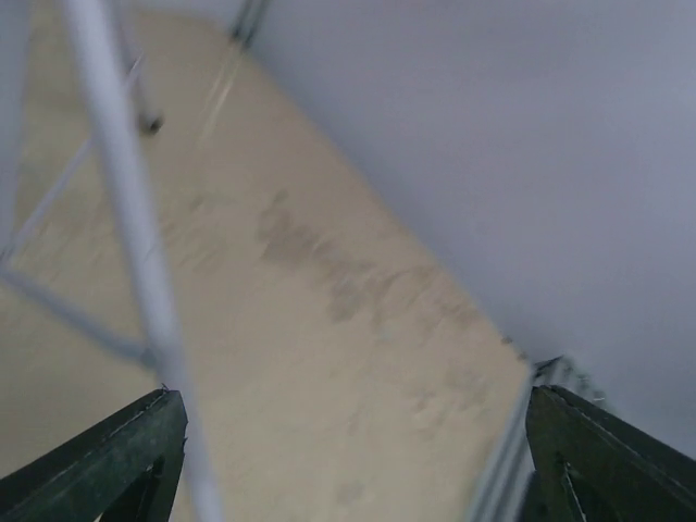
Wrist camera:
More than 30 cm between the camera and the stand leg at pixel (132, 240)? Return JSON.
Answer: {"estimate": false}
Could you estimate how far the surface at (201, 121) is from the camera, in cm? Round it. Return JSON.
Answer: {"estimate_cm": 49}
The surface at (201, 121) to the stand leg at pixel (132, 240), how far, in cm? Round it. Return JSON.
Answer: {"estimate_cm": 39}
